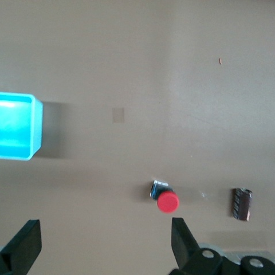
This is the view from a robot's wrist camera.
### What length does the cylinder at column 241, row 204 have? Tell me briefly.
It measures roughly 6.8cm.

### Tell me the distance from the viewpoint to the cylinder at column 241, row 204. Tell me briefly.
Roughly 46.2cm.

